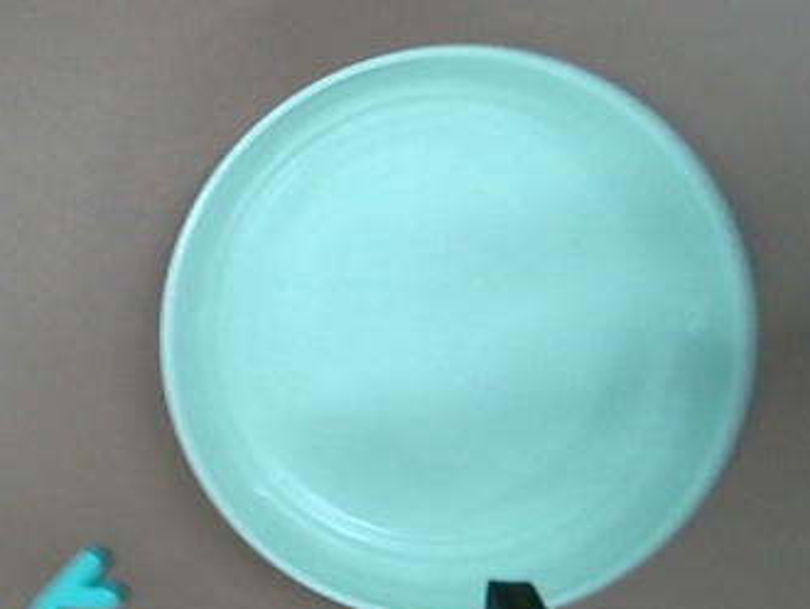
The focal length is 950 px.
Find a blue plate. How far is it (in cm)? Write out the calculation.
Pixel: (460, 288)
Edges: (167, 399), (744, 268)
Apparent size = √((744 − 167)² + (399 − 268)²) = 592 px
Actual size ≈ 19.9 cm
Distance = focal length × actual size / apparent size = 950 × 19.9 / 592 = 31.9 cm
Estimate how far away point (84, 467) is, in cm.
36.1
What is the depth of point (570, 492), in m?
0.341
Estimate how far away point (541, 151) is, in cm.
32.9
